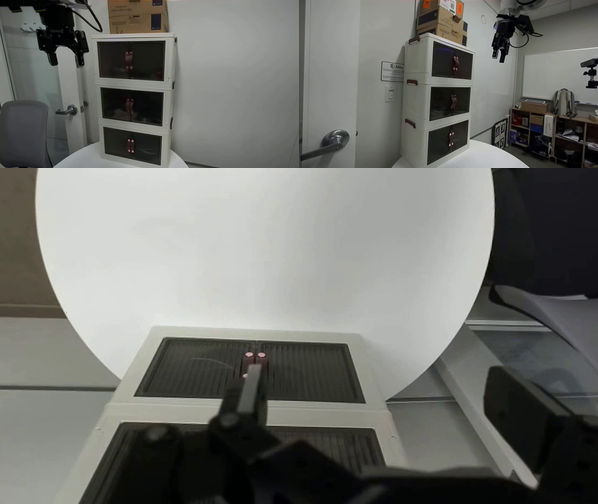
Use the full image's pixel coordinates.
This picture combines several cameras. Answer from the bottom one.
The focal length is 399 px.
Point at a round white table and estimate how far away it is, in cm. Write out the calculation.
Location: (267, 247)
Endpoints: (45, 268), (484, 268)
Apparent span = 484 - 45 = 439 px
Physical span ≈ 90.7 cm
Distance from the camera = focal length * physical span / apparent span = 399 * 90.7 / 439 = 82.4 cm
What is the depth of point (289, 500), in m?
0.090
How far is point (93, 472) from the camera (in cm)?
54.1
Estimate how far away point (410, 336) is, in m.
0.930
